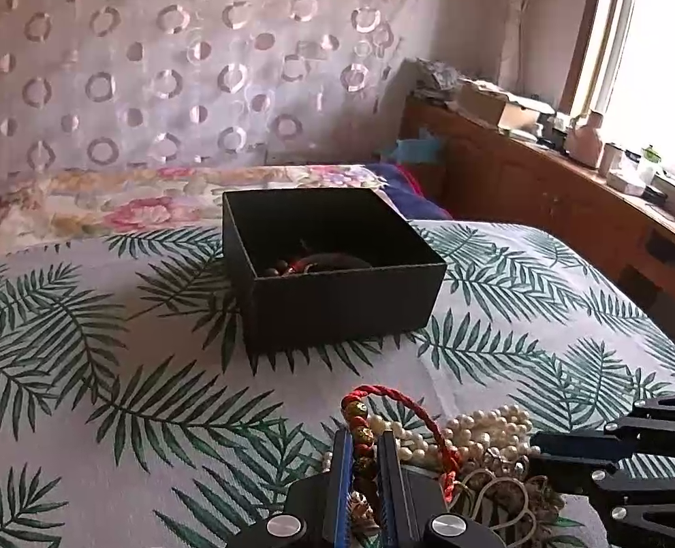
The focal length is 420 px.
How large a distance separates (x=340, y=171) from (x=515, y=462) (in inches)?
55.26

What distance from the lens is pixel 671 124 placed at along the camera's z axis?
52.58 inches

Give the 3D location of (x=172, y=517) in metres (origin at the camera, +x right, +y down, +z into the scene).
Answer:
(-0.077, 0.106, 0.154)

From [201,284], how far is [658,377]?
1.324 feet

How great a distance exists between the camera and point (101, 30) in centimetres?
145.0

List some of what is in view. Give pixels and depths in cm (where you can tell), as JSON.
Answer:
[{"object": "red cord bracelet", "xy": [421, 415]}, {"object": "black open box", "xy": [329, 279], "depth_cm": 23.8}, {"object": "wooden sideboard", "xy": [571, 197], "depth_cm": 135.1}]

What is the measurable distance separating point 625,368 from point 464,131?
176.0 centimetres

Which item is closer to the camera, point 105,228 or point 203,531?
point 203,531

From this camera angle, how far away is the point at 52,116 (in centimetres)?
155.0

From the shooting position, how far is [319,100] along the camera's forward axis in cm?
204.6

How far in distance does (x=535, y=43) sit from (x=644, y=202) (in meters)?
1.133

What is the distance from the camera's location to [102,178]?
3.968 ft

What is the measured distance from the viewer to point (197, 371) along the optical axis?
0.234m

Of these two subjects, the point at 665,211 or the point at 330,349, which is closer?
the point at 330,349

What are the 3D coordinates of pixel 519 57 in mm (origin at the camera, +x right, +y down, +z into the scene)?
(934, -1208, 1892)

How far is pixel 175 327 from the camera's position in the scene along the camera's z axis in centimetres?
26.5

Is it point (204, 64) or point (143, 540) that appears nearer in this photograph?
point (143, 540)

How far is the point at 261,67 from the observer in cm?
186.9
